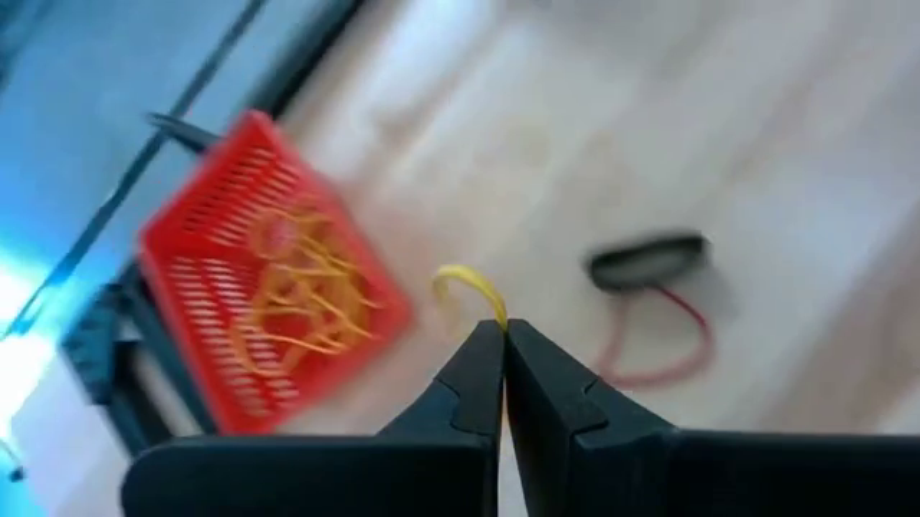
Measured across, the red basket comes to 114 mm.
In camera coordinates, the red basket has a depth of 300 mm.
